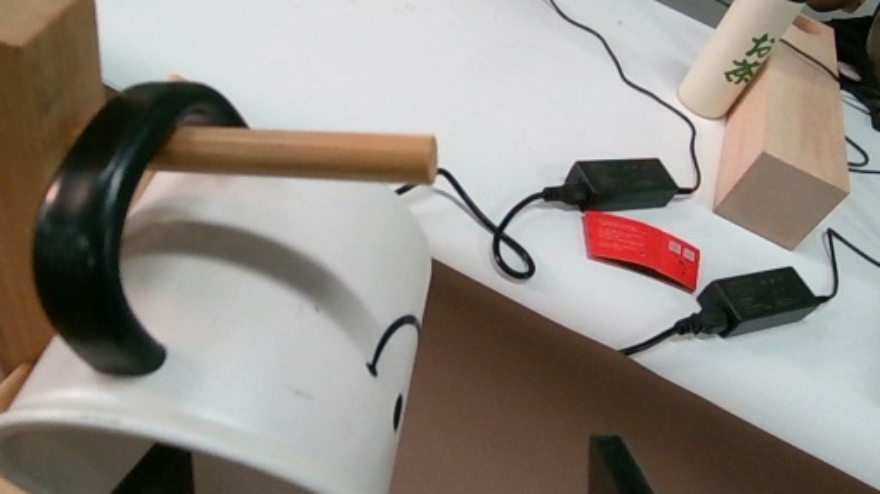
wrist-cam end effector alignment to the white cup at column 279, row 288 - Left 25 mm; up 44 mm.
